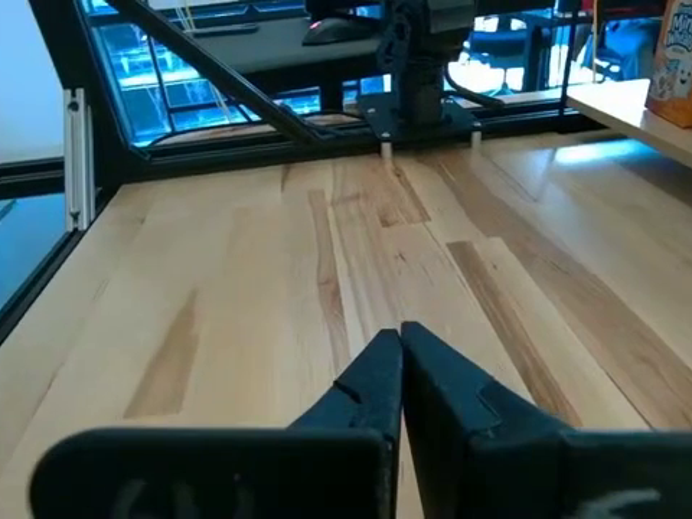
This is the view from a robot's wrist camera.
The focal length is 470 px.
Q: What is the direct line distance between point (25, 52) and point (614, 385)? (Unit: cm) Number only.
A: 264.6
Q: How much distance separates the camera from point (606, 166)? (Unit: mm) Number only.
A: 467
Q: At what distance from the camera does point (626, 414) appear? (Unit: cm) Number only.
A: 22.2
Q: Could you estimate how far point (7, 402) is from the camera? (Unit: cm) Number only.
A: 26.7
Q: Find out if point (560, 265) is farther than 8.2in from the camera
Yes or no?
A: yes
